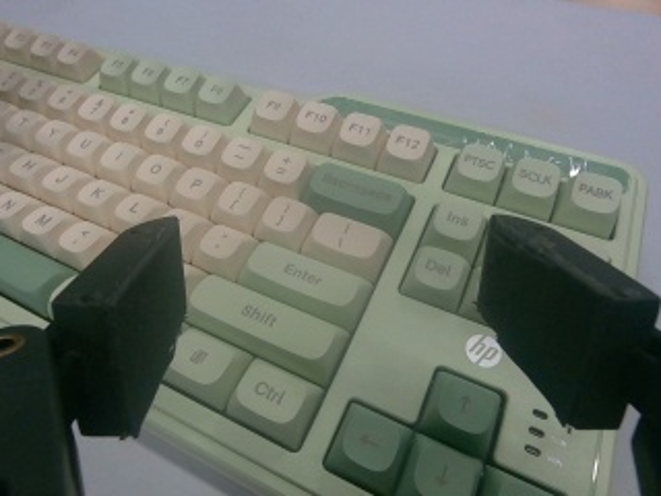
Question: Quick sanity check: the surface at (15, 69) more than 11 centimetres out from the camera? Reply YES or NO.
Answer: YES

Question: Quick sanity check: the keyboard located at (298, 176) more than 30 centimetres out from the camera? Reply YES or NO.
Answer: NO

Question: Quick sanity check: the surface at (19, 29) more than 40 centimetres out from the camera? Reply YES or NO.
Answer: NO

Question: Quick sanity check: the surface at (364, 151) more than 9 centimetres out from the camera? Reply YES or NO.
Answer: YES

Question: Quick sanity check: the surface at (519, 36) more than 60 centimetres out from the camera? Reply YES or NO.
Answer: NO

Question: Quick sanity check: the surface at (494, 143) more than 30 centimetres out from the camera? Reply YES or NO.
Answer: NO

